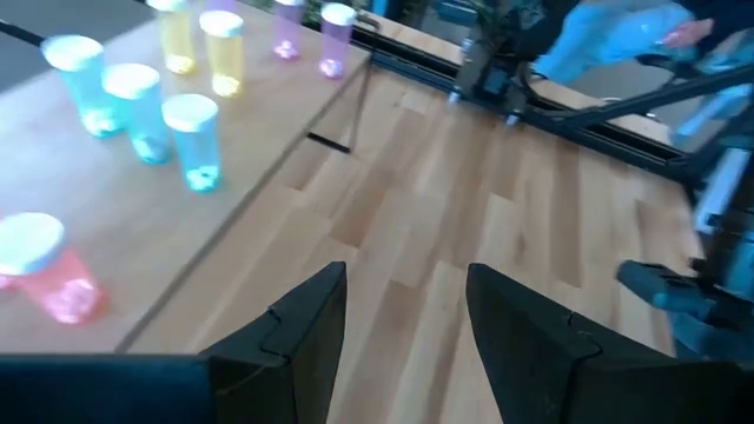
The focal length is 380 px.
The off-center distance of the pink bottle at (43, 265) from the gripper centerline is 6 in left.
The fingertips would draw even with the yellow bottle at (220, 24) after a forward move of 8 in.
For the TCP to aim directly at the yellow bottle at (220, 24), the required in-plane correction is 5 in left and 4 in up.
